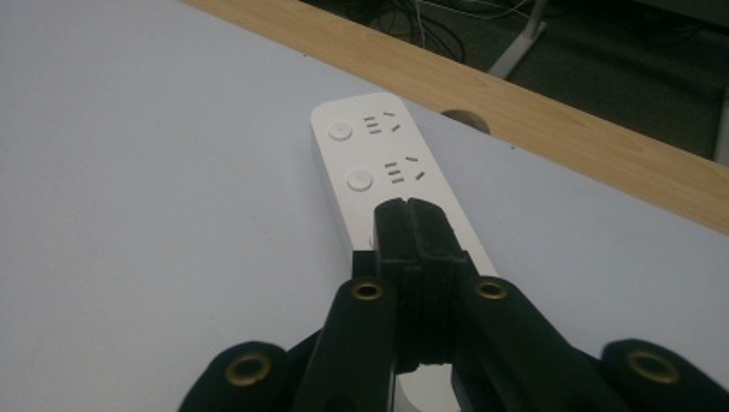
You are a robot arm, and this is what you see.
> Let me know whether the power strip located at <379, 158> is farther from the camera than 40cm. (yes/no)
no
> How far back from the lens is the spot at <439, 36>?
162.0cm
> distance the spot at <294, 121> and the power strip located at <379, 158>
9.6cm
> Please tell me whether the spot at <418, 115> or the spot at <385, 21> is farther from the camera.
the spot at <385, 21>
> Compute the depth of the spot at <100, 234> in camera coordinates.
23.4cm
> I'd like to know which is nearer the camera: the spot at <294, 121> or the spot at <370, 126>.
the spot at <370, 126>
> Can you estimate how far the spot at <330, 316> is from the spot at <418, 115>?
25.6cm
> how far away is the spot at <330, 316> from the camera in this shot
6.4cm
